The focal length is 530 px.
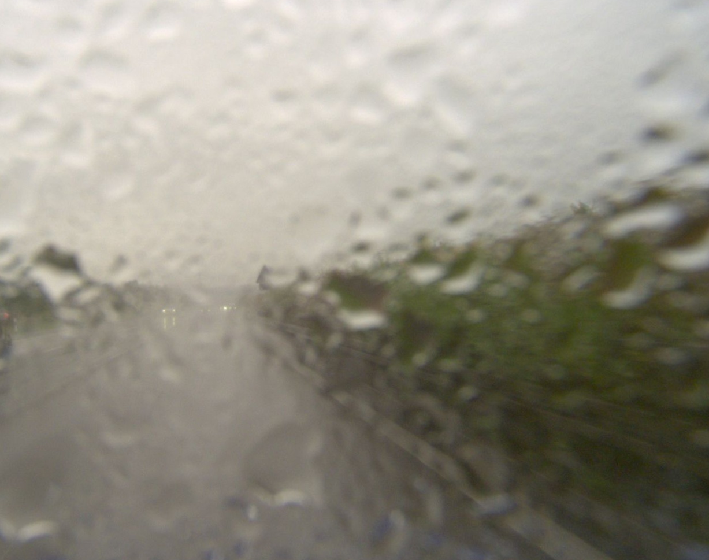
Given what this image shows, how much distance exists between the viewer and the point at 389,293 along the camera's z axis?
930 cm

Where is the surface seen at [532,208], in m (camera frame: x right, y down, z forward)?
(1.55, -0.66, 5.77)

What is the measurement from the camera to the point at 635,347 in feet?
14.7

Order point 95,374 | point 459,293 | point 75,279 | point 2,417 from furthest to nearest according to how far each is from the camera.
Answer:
point 75,279 → point 95,374 → point 2,417 → point 459,293

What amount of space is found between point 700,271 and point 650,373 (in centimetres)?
92

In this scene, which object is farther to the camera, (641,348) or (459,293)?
(459,293)

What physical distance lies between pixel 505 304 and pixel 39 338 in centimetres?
1945

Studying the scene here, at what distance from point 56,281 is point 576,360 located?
5808 cm

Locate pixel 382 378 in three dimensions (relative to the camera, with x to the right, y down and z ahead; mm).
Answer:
(311, 1594, 8900)

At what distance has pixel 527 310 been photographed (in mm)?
5187

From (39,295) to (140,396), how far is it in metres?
51.6

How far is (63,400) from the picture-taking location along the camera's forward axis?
27.2 feet

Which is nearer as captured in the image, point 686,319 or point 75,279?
point 686,319

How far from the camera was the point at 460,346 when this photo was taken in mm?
5502

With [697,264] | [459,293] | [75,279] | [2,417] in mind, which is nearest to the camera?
[697,264]

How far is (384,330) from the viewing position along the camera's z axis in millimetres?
8335

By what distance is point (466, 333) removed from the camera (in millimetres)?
5655

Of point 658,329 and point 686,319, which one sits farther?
point 658,329

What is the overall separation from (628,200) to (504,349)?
1.51 metres

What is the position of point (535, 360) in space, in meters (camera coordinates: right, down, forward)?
(1.29, 0.64, 4.62)

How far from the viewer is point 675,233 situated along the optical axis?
4603mm

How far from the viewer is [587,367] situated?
4.33 m

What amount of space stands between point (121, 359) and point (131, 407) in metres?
7.80
